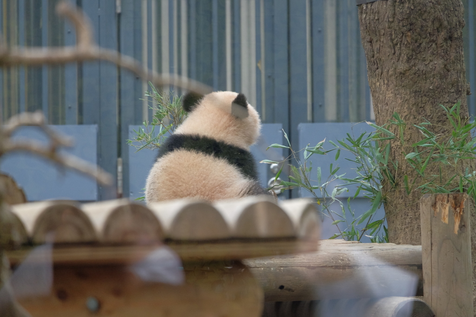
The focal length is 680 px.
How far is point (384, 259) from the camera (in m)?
3.267
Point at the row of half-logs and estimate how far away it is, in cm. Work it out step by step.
Location: (164, 220)
Edges: (16, 222), (319, 220)
Span in pixels = sqrt((319 - 16)**2 + (222 - 220)**2) = 303 px
Actual span ~ 87.9 cm
Depth = focal length * actual span / span in pixels = 680 * 87.9 / 303 = 197.3 cm
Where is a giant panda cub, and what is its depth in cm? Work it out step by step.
Location: (209, 152)
Edges: (149, 203), (249, 104)
Span in pixels = sqrt((249 - 149)**2 + (203 - 104)**2) = 141 px
Actual span ~ 69.5 cm
Depth = focal length * actual span / span in pixels = 680 * 69.5 / 141 = 335.2 cm
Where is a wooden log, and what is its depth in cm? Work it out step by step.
Location: (341, 273)
Edges: (256, 277), (420, 268)
Span in pixels = sqrt((420 - 256)**2 + (277 - 268)**2) = 164 px
Actual span ~ 76.4 cm
Depth = focal length * actual span / span in pixels = 680 * 76.4 / 164 = 316.8 cm
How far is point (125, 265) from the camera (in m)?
2.043
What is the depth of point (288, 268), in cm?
310.8
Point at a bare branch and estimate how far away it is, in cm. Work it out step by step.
Location: (59, 159)
Edges: (5, 142), (111, 177)
Span in pixels = sqrt((111 - 5)**2 + (177 - 142)**2) = 112 px
Actual span ~ 30.1 cm
Depth = focal length * actual span / span in pixels = 680 * 30.1 / 112 = 182.8 cm
